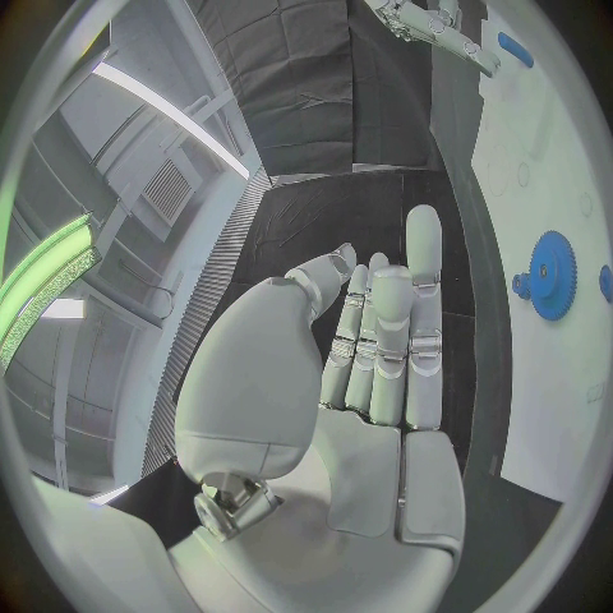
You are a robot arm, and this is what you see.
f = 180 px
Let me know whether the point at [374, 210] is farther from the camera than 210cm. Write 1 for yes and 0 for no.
0

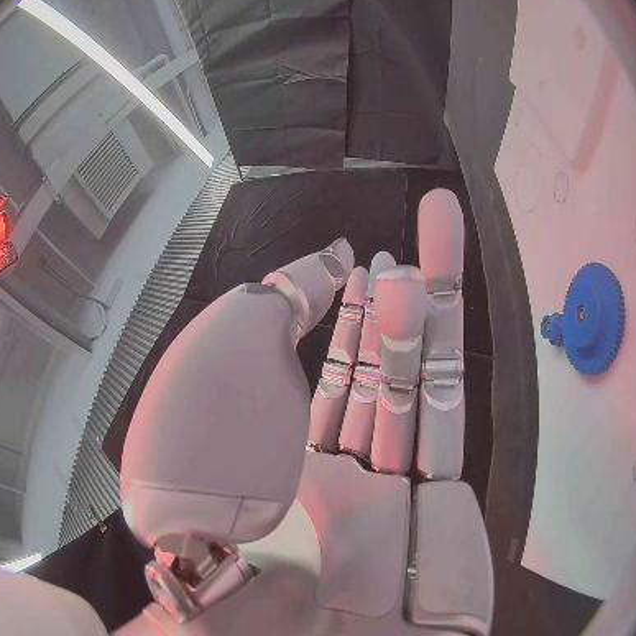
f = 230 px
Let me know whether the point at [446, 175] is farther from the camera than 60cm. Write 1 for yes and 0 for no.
1

